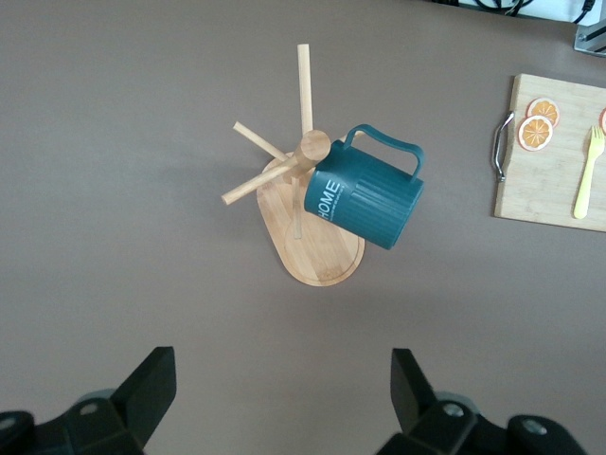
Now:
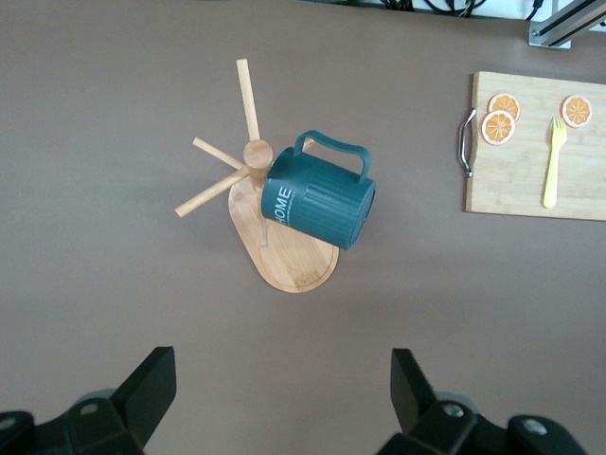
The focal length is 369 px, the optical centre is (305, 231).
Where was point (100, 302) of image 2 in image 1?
[120, 283]
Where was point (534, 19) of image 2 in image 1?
[582, 23]
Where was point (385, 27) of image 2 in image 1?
[429, 20]
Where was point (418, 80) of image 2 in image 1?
[457, 78]
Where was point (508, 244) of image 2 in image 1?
[534, 252]
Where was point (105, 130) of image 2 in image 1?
[136, 107]
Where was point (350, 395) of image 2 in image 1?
[364, 392]
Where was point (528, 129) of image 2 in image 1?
[566, 137]
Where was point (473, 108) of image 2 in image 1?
[512, 111]
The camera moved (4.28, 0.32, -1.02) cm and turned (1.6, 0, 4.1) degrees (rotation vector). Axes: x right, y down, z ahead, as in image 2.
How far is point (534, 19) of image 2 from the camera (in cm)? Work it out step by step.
In image 1: (582, 23)
Lens distortion: small
With the camera's turn undone = (582, 23) rotated by (-1.6, 0, -4.1) degrees = (563, 18)
Parallax in x = 563 - 534 = 29 px
Pixels from centre = 563 - 305 = 258 px
Depth = (focal length * move right - pixels from centre * move ahead) / parallax = (369 * 4.28 - 258 * (-1.02)) / 29 = (1579.32 - (-263.16)) / 29 = 1842.48 / 29 = 63.5 cm
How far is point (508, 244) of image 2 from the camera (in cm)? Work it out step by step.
In image 1: (534, 252)
Lens distortion: small
With the camera's turn undone = (534, 252) rotated by (-1.6, 0, -4.1) degrees = (536, 246)
Parallax in x = 536 - 508 = 28 px
Pixels from centre = 536 - 305 = 231 px
Depth = (focal length * move right - pixels from centre * move ahead) / parallax = (369 * 4.28 - 231 * (-1.02)) / 28 = (1579.32 - (-235.62)) / 28 = 1814.94 / 28 = 64.8 cm
